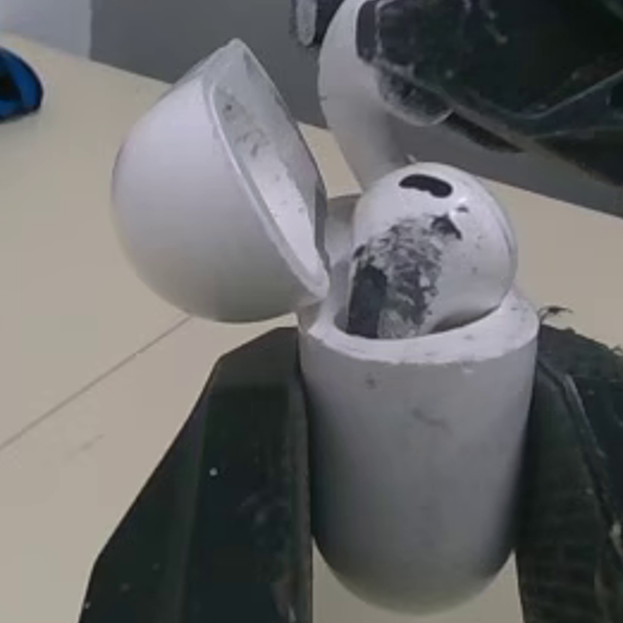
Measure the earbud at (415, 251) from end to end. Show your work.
Physical size ≈ 1.4 cm
Edge pixels: (353, 246), (515, 260)
Apparent size = √((515 − 353)² + (260 − 246)²) = 163 px
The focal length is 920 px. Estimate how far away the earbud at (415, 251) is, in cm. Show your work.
Distance = focal length × physical size ÷ apparent size = 920 × 1.4 ÷ 163 = 7.9 cm
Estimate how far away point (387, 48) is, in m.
0.082
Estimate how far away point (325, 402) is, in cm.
7.5
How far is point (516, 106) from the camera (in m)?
0.083
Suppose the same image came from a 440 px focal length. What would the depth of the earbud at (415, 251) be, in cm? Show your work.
Distance = focal length × physical size ÷ apparent size = 440 × 1.4 ÷ 163 = 3.8 cm
